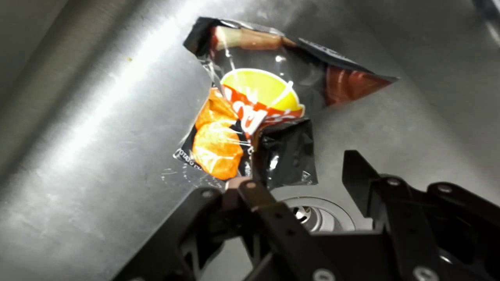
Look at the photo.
Does the yellow-and-red logo have a width above 2 centimetres? Answer in JSON. -> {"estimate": true}
The yellow-and-red logo at column 261, row 95 needs to end up where the packet at column 282, row 77 is; how far left/right, up/down and forward/back should it go by the camera's axes? [cm] Roughly is fine. Count right and up and forward as positive. Answer in JSON. -> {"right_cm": 1, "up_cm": 1, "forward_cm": 0}
